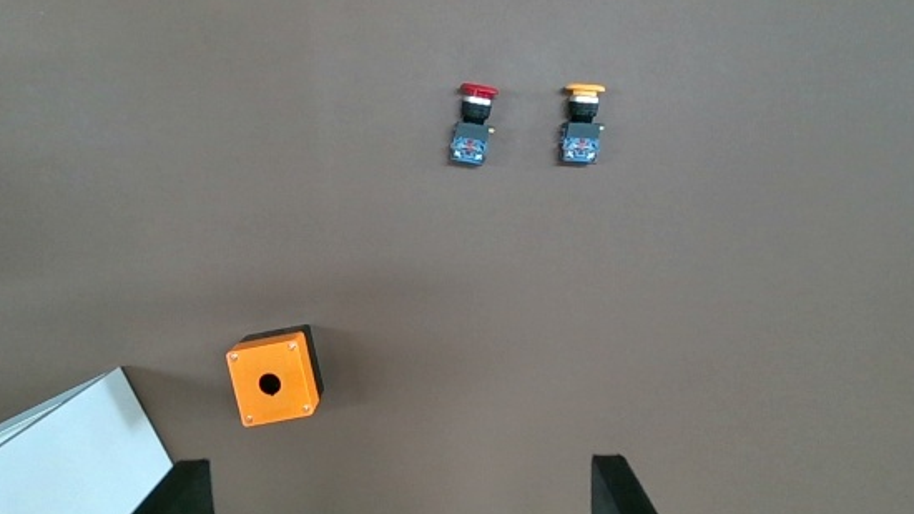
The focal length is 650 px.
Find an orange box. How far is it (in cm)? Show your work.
Position in the image: (276, 376)
Edge pixels: (265, 333), (285, 419)
Size in pixels = √((285 − 265)² + (419 − 333)²) = 88 px
Actual size ≈ 8.6 cm
Distance from the camera = focal length × actual size / size in pixels = 650 × 8.6 / 88 = 63.5 cm
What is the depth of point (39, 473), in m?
0.51
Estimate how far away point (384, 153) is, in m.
0.66
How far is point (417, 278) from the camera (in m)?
0.68
